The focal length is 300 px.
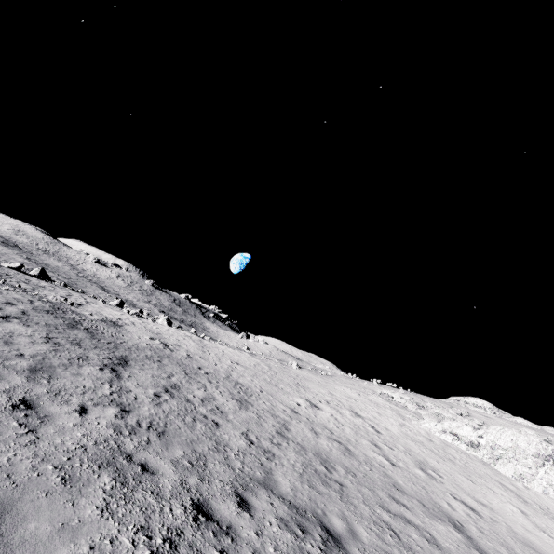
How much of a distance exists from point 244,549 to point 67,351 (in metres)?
8.92

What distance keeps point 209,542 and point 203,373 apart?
11555mm

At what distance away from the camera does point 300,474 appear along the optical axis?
830 centimetres

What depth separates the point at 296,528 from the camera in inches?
231

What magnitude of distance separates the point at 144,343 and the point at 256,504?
45.7 feet

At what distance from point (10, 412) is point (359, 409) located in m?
18.8

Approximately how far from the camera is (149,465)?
5.86 metres

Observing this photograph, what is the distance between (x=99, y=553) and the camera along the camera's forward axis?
12.1 ft

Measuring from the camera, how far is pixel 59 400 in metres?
6.78

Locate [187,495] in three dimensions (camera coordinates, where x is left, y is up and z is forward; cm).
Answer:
(161, -396, 544)

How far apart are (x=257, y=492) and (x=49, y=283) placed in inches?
1585

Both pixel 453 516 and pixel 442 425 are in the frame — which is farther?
pixel 442 425

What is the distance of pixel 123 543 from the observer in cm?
396

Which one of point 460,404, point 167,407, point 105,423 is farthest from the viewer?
point 460,404

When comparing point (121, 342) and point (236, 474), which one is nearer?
point (236, 474)

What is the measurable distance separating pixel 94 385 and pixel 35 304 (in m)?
11.4

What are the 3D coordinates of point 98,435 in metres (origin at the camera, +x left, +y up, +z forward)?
(3.62, -3.23, 6.12)

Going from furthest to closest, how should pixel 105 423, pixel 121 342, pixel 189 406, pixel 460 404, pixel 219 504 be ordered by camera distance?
pixel 460 404 → pixel 121 342 → pixel 189 406 → pixel 105 423 → pixel 219 504

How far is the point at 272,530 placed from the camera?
5499mm

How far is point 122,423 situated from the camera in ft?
23.0

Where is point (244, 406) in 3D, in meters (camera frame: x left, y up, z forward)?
(1.37, -5.53, 12.71)

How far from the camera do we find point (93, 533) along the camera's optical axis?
3920 millimetres

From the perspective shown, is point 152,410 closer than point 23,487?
No
